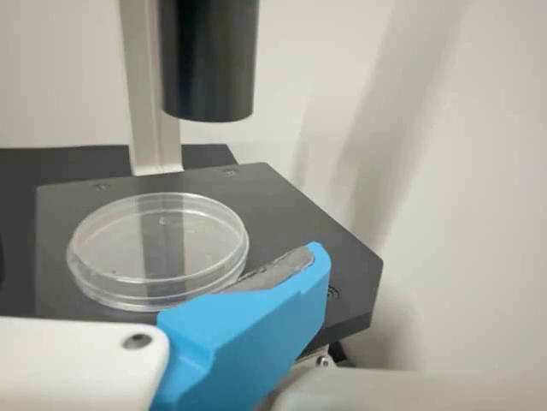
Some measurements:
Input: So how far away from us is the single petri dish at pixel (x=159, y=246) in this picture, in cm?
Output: 19.8 cm
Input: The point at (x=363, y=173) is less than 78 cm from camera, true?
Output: yep
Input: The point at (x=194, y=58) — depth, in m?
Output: 0.162 m
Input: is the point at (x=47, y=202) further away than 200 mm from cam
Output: yep
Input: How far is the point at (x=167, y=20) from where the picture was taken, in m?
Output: 0.159 m
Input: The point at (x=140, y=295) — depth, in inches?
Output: 6.7 in
